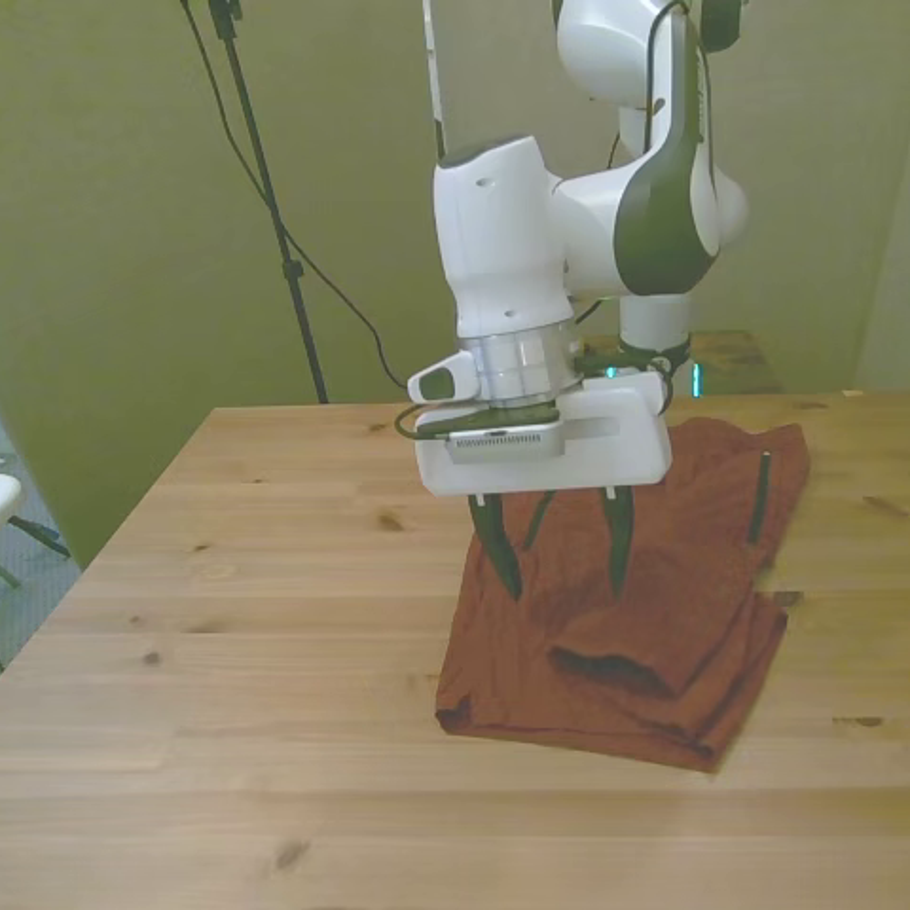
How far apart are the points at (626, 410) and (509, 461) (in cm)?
10.4
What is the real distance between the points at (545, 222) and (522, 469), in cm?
18.2
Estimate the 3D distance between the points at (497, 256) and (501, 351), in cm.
6.4
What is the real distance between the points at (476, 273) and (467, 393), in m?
0.088
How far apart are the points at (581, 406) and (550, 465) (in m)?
0.054
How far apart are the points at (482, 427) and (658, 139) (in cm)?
25.3
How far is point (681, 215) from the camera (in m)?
0.514
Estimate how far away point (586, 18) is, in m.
0.630
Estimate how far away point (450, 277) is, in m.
0.523
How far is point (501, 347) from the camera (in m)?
0.517
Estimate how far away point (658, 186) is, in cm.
51.3
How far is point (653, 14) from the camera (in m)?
0.603
